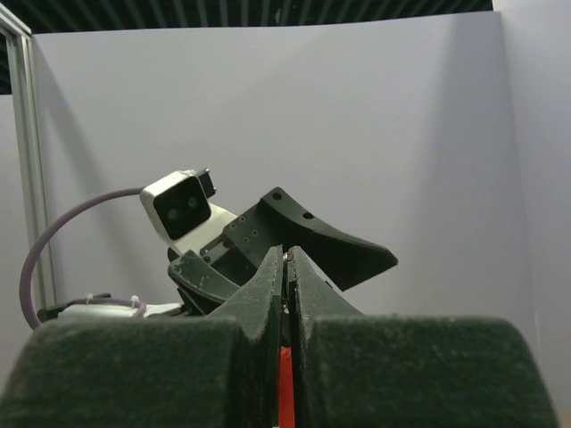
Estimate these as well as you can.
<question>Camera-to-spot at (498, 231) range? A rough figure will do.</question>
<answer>80 cm</answer>
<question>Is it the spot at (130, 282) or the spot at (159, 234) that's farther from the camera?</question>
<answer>The spot at (130, 282)</answer>
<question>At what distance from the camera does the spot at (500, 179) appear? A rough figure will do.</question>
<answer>80 cm</answer>
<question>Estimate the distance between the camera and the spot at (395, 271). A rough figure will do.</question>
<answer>78 cm</answer>
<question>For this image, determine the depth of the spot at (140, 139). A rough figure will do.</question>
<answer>71 cm</answer>
